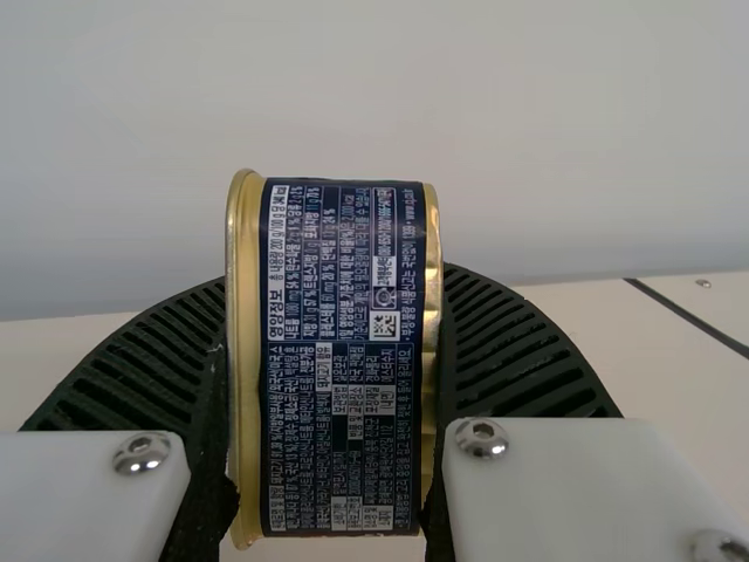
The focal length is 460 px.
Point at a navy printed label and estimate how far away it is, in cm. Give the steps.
Location: (342, 242)
Edge pixels: (342, 183), (342, 533)
Size in the image = 533 - 183 = 350 px
Real size ≈ 7.9 cm
Depth = focal length * real size / size in the image = 460 * 7.9 / 350 = 10.4 cm
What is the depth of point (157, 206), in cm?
33.5
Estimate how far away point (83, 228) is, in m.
0.33
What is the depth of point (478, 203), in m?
0.41
